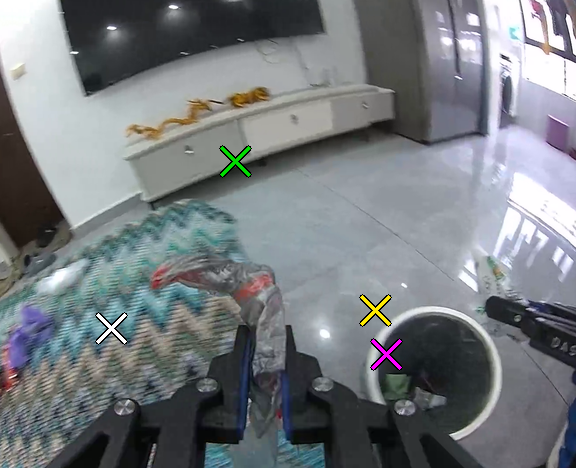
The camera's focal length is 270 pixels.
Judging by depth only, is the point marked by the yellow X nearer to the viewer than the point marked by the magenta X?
No
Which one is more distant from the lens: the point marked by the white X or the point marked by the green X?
The point marked by the green X
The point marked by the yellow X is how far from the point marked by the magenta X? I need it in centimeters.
34.1 centimeters
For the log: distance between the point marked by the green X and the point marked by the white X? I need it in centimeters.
135.5 centimeters
